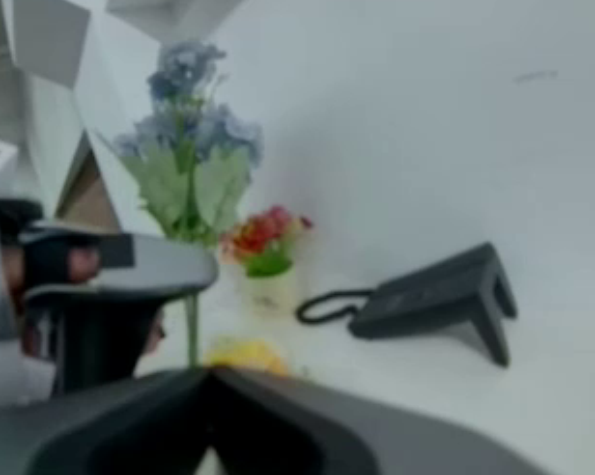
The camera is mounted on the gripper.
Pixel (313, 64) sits 0.419 m from the camera.
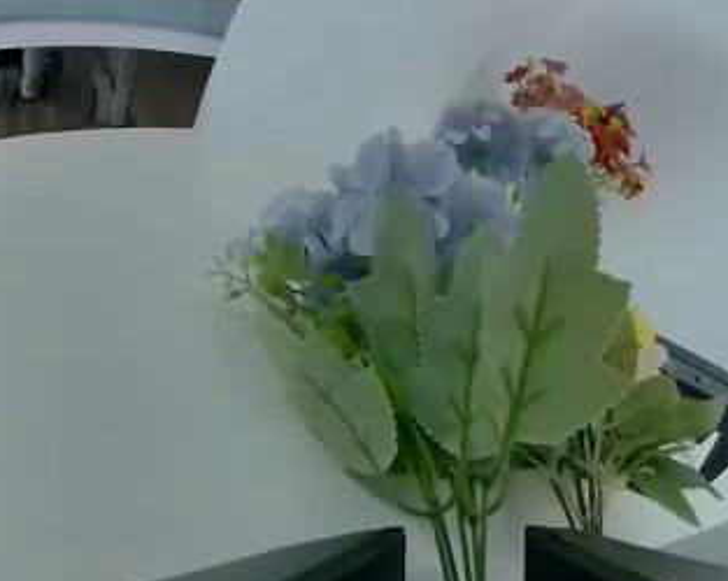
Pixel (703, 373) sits 0.259 m from the camera.
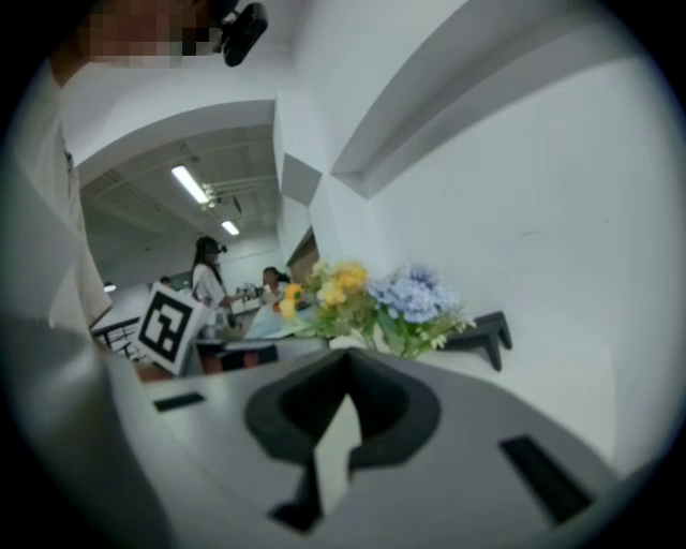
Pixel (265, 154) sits 2.243 m from the camera.
